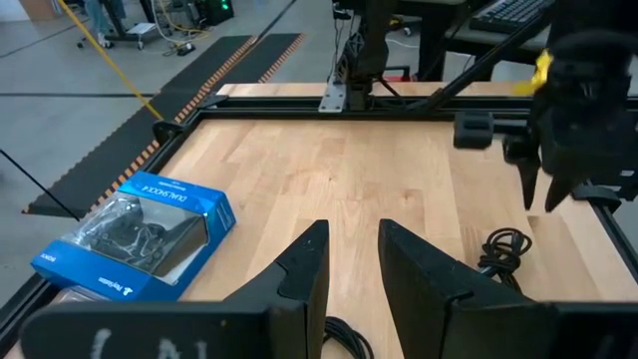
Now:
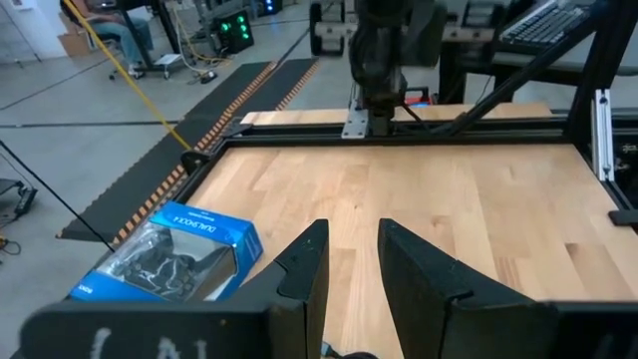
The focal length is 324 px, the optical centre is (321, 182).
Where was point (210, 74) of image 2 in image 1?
[188, 46]
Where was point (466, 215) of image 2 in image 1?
[436, 189]
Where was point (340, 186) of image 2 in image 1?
[315, 160]
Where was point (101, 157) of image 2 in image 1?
[70, 130]
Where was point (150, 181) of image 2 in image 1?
[123, 156]
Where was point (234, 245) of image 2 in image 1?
[205, 214]
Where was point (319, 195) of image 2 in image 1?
[294, 168]
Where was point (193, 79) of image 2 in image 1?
[169, 50]
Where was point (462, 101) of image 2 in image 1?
[440, 78]
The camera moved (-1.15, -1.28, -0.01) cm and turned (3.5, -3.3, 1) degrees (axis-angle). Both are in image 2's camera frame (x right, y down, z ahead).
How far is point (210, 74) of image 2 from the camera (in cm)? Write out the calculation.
Match in image 1: (188, 46)
Lens distortion: small
With the camera's turn undone = (188, 46) rotated by (-3.5, 3.3, -1) degrees = (210, 73)
Shift in y = 73 - 74 = -1 px, too small to triangulate
Estimated depth ~ 405.4 cm
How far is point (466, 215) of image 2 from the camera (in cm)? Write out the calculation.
Match in image 1: (436, 189)
Lens distortion: small
With the camera's turn undone = (436, 189) rotated by (-3.5, 3.3, -1) degrees = (458, 207)
Shift in x = 458 - 466 = -8 px, too small to triangulate
Estimated depth ~ 50.2 cm
